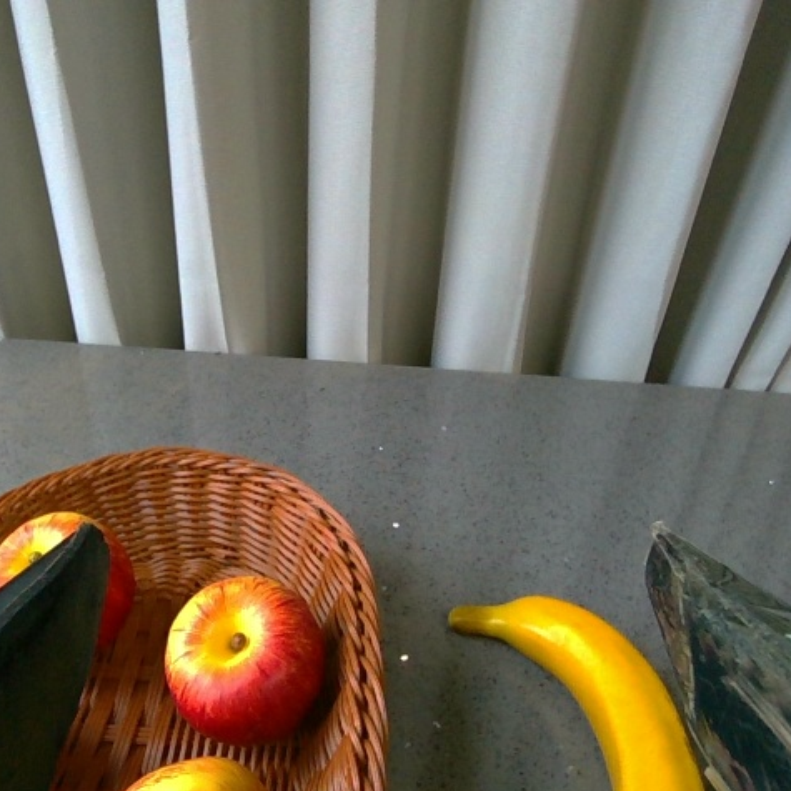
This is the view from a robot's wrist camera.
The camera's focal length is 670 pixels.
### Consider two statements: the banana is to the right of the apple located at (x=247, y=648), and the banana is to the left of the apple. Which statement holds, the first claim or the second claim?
the first claim

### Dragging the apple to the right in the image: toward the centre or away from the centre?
toward the centre

